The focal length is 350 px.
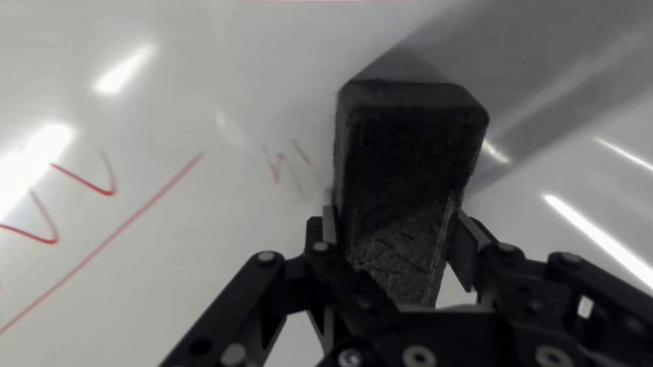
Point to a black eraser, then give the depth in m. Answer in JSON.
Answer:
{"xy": [408, 163], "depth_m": 0.161}

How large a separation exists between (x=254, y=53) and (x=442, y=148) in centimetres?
10.3

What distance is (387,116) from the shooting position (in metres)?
0.150

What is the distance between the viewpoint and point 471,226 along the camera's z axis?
176 mm

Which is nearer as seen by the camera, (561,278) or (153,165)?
(561,278)

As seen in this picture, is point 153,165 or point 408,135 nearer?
point 408,135

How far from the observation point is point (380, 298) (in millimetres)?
121

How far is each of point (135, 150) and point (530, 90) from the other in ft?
0.724

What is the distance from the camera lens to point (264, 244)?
23.1cm

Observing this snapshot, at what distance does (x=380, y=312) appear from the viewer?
0.114m

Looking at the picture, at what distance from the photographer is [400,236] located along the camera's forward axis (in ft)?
0.590

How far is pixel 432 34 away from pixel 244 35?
9.4 centimetres

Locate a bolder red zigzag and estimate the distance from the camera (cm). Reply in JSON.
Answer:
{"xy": [81, 180], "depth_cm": 19.8}

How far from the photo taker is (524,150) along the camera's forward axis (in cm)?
20.9

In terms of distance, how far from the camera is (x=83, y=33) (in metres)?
0.165

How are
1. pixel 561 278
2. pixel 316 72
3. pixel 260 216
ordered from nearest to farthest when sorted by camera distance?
pixel 561 278 → pixel 316 72 → pixel 260 216

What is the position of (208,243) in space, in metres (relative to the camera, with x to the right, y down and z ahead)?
(-0.073, 0.039, 0.227)

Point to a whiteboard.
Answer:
[197, 252]

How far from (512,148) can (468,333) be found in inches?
5.36

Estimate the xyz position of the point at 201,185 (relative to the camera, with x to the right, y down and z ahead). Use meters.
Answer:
(-0.071, 0.002, 0.208)
